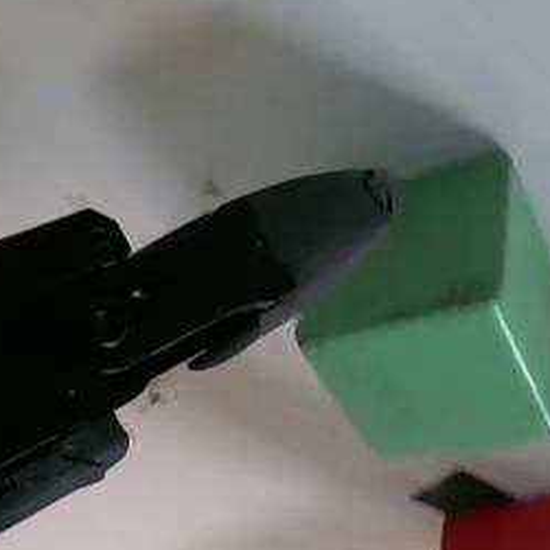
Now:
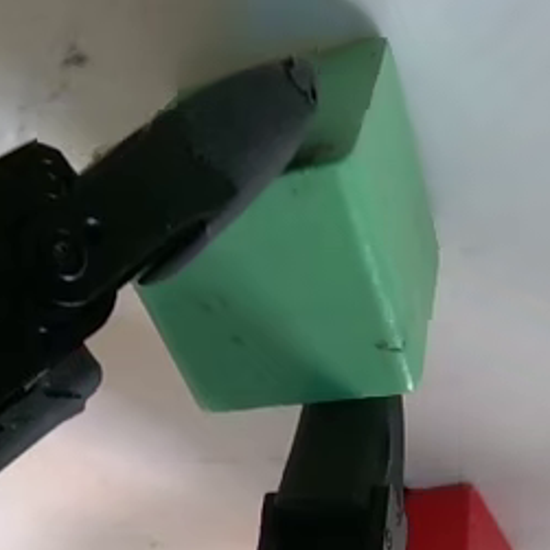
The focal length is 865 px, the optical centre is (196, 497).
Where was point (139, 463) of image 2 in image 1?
[279, 485]
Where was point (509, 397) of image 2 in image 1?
out of view
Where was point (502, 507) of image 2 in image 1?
out of view
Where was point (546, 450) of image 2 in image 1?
out of view
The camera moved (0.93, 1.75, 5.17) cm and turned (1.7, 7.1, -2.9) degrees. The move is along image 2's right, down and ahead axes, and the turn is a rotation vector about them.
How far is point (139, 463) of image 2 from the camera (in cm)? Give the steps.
Same point in image 1: (279, 485)
Lens distortion: small
Without the rotation = (279, 485) rotated by (-1.7, -7.1, 2.9) degrees = (171, 512)
Parallax in y = 512 - 463 = 49 px
Pixels from centre = 512 - 497 = 15 px
Depth = (focal length * move down - pixels from centre * move ahead) / parallax = (865 * 1.75 - 15 * 5.17) / 49 = (1513.75 - 77.55) / 49 = 1436.2 / 49 = 29.3 cm
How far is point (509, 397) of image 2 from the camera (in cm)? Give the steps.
Same point in image 1: out of view, so can't triangulate
Depth ≈ 22.5 cm
